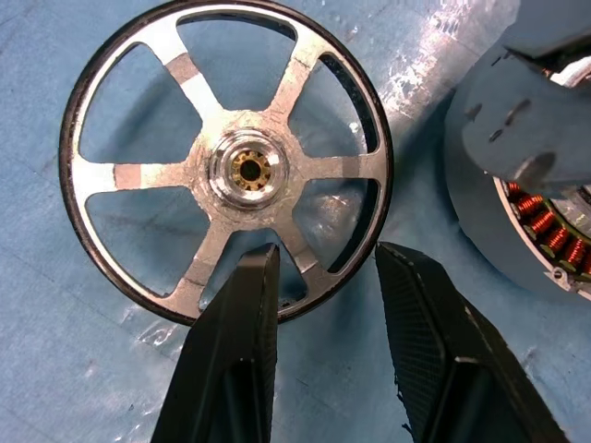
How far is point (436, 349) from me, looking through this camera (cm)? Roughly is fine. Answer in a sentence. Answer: In this image, the depth of point (436, 349) is roughly 6 cm.
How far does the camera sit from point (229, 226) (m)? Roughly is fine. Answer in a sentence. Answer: The z-distance from the camera to point (229, 226) is 0.11 m.
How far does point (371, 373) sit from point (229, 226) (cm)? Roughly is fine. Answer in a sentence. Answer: The distance of point (229, 226) from point (371, 373) is about 6 cm.
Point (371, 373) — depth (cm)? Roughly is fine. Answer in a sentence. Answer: Measured from the camera, point (371, 373) is 12 cm away.
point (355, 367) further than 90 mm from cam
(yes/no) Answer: yes
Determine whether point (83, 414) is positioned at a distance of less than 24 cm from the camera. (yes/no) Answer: yes
